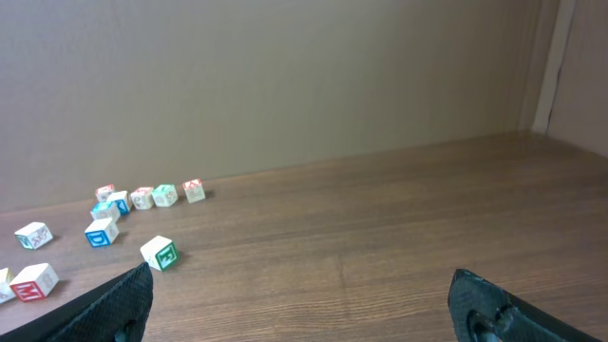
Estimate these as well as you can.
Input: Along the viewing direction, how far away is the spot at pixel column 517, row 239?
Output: 364 millimetres
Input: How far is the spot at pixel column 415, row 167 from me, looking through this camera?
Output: 570 millimetres
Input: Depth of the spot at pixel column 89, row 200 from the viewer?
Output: 617 millimetres
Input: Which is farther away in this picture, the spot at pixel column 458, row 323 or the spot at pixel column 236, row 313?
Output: the spot at pixel column 236, row 313
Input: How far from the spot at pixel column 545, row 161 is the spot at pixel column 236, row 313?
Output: 556 millimetres
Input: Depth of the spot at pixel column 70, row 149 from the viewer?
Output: 587 millimetres
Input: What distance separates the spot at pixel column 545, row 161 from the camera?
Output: 526 millimetres
